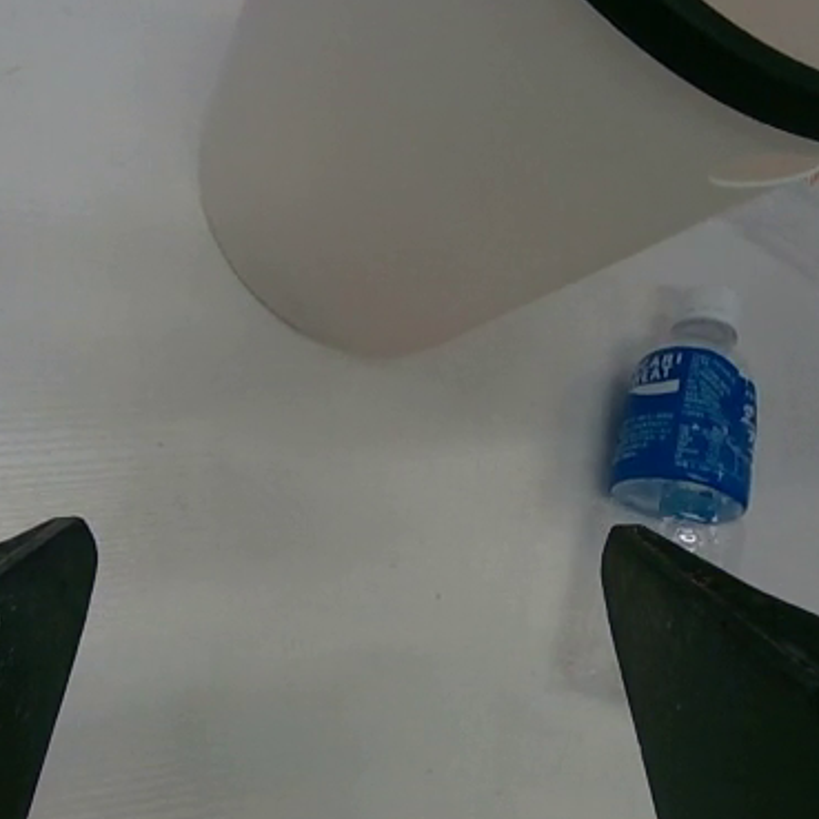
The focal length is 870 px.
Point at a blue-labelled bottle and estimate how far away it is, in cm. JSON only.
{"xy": [682, 469], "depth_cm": 38.8}
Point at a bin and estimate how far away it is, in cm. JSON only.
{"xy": [484, 94], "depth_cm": 19.9}
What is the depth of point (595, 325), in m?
0.44
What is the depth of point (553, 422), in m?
0.42
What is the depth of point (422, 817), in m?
0.36
